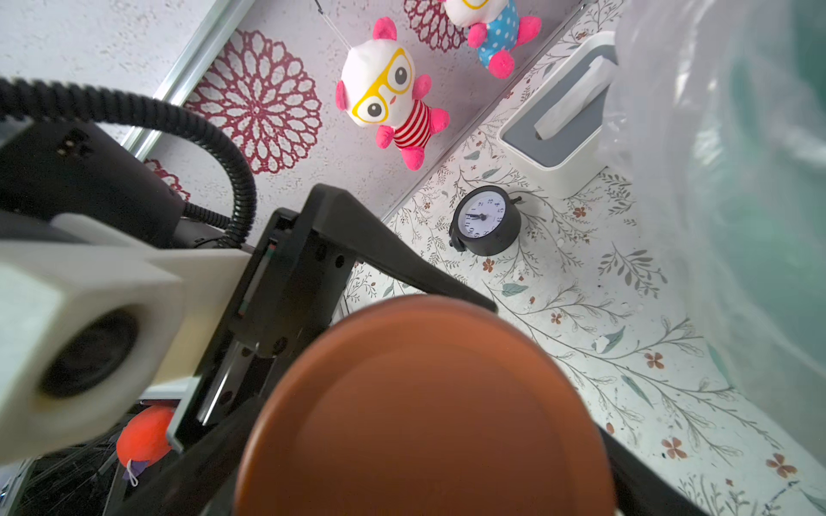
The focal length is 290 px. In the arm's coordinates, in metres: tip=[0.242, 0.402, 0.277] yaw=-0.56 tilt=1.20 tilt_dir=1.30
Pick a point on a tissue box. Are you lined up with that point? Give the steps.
Tissue box: pixel (557, 162)
Going straight down, the gripper lands at: (411, 417)
Offset right in the picture ≈ 0.074 m
Offset up in the picture ≈ 0.268 m
Picture right, in the arm's axes = (cos(yaw), sin(yaw)) = (cos(-0.56), sin(-0.56)) = (0.847, -0.531)
Picture up, in the arm's axes = (-sin(yaw), cos(yaw)) = (0.531, 0.847)
Move = offset right * picture right + offset up * picture up = 0.074 * (0.847, -0.531) + 0.268 * (0.531, 0.847) = (0.205, 0.188) m
New position = tip + move = (0.242, 0.402) + (0.205, 0.188) = (0.447, 0.590) m
Distance to move = sqrt(0.205^2 + 0.188^2) = 0.278 m
Lined up (within 0.02 m)? 0.278 >= 0.02, so no
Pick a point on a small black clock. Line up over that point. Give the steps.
Small black clock: pixel (486, 226)
Going straight down, the gripper lands at: (411, 417)
Offset right in the picture ≈ -0.030 m (measured parallel to the ground, though from here the point appears right of the landing spot)
Offset up in the picture ≈ 0.241 m
Picture right, in the arm's axes = (cos(yaw), sin(yaw)) = (cos(-0.56), sin(-0.56)) = (0.847, -0.531)
Picture up, in the arm's axes = (-sin(yaw), cos(yaw)) = (0.531, 0.847)
Move = offset right * picture right + offset up * picture up = -0.030 * (0.847, -0.531) + 0.241 * (0.531, 0.847) = (0.103, 0.220) m
New position = tip + move = (0.242, 0.402) + (0.103, 0.220) = (0.345, 0.622) m
Distance to move = sqrt(0.103^2 + 0.220^2) = 0.243 m
Lined up before moving (within 0.02 m)? 0.243 >= 0.02, so no
